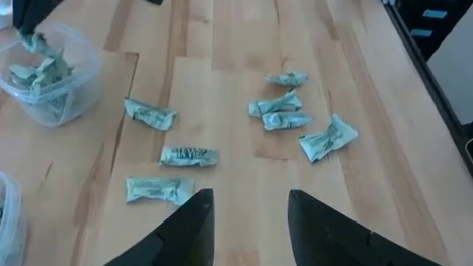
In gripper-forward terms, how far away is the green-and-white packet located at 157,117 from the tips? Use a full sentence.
The forward distance from the fingertips along the gripper's axis to the green-and-white packet located at 157,117 is 22.1 cm.
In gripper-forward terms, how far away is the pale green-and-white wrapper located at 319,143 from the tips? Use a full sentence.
The forward distance from the fingertips along the gripper's axis to the pale green-and-white wrapper located at 319,143 is 21.6 cm.
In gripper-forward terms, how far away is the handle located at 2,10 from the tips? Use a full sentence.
The forward distance from the fingertips along the gripper's axis to the handle located at 2,10 is 29.7 cm.
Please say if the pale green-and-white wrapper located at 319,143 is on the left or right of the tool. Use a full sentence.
In the photo, the pale green-and-white wrapper located at 319,143 is found to the right of the gripper.
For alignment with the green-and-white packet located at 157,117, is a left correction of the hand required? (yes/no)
Yes.
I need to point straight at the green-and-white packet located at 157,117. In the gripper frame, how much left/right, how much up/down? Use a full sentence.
The in-plane displacement from the gripper axis to the green-and-white packet located at 157,117 amounts to 7.6 cm to the left and 2.9 cm down.
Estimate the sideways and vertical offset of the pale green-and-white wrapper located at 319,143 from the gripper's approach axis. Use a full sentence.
The in-plane displacement from the gripper axis to the pale green-and-white wrapper located at 319,143 amounts to 8.7 cm to the right and 5.4 cm down.
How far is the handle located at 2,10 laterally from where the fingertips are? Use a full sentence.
To line the gripper up with the handle located at 2,10, it needs to move 25.8 cm to the left.
